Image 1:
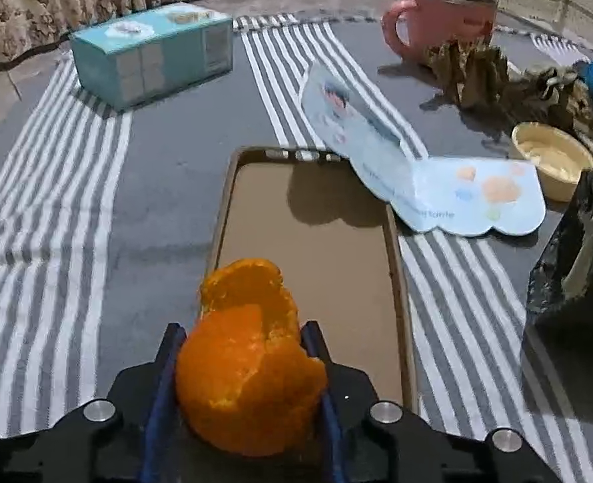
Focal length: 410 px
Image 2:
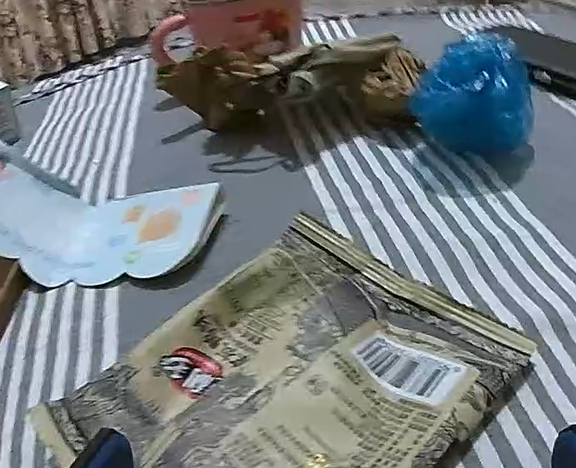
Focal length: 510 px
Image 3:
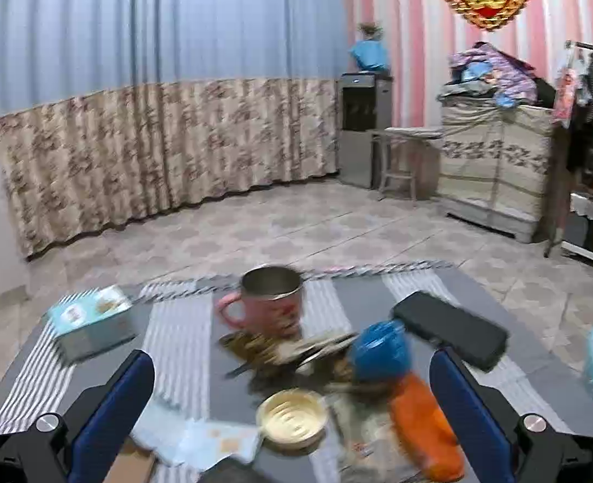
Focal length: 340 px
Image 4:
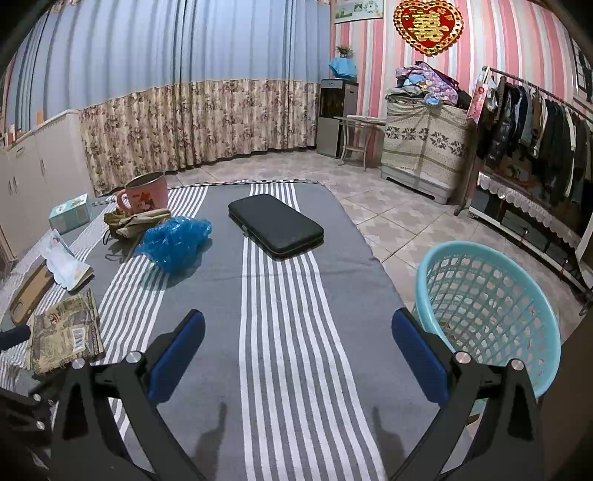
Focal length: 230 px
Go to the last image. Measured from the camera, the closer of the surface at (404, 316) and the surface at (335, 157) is the surface at (404, 316).
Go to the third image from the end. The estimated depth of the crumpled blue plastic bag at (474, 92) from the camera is 8 in.
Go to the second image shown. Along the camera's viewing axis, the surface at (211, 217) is 8 in out.
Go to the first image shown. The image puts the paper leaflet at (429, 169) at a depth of 8 in.
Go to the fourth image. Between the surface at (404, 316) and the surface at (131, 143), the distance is 98 in.
